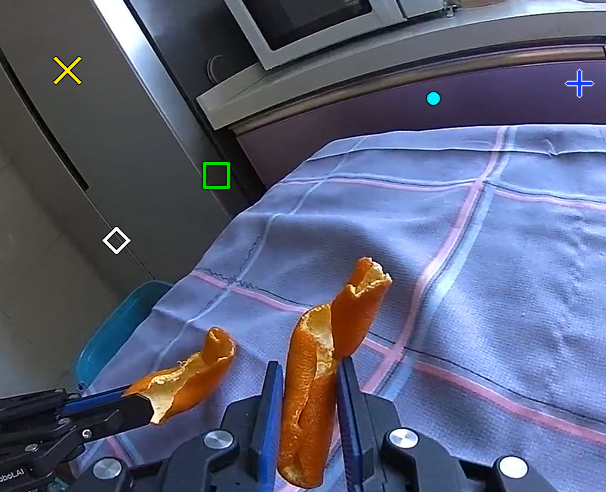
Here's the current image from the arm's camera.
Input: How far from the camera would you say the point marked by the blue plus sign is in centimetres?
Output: 37.7
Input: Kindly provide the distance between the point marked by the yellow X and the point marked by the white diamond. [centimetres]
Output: 60.6
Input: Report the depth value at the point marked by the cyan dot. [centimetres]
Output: 51.4
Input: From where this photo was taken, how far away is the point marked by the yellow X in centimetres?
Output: 64.0
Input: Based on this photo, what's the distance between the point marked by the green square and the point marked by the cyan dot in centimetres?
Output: 46.5
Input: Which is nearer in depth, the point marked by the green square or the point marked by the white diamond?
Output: point marked by the green square
